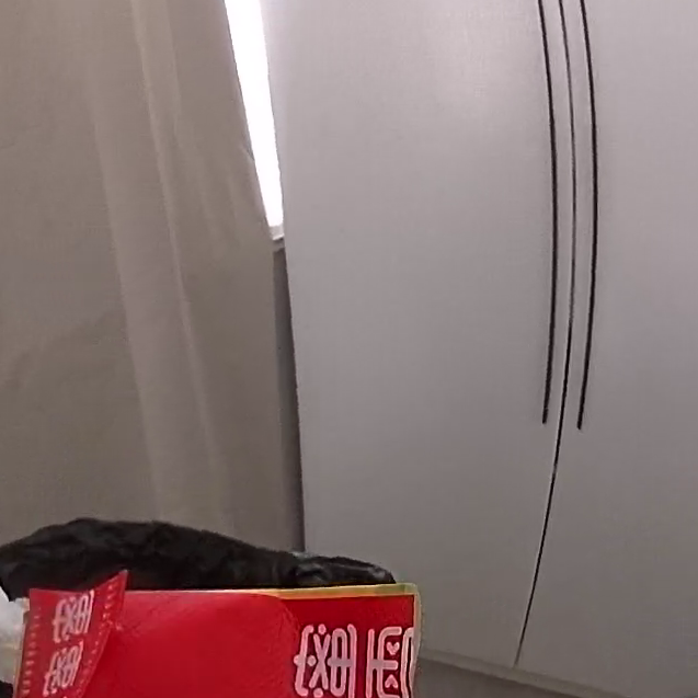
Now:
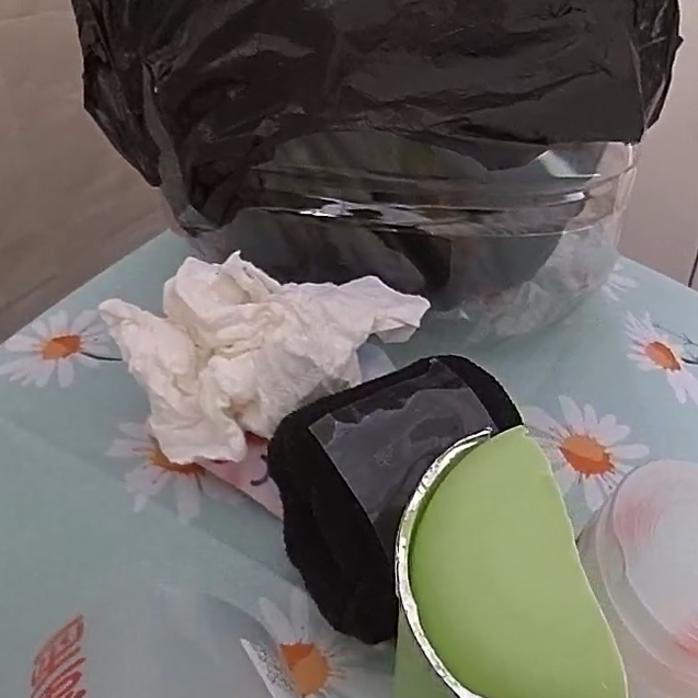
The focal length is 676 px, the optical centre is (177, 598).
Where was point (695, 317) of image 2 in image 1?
out of view
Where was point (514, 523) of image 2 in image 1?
out of view
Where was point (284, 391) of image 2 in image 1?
out of view
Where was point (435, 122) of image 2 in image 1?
out of view
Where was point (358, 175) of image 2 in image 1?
out of view
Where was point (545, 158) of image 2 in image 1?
out of view
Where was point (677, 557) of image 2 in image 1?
out of view
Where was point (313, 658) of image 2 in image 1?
out of view
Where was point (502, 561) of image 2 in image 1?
out of view
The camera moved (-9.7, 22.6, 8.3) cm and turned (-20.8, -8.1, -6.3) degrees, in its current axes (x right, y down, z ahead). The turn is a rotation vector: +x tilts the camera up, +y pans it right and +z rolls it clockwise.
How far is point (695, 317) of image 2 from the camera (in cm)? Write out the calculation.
Match in image 1: out of view, so can't triangulate
Depth by eye: about 26.0 cm
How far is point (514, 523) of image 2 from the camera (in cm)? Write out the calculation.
Match in image 1: out of view, so can't triangulate
Depth by eye: about 11.2 cm
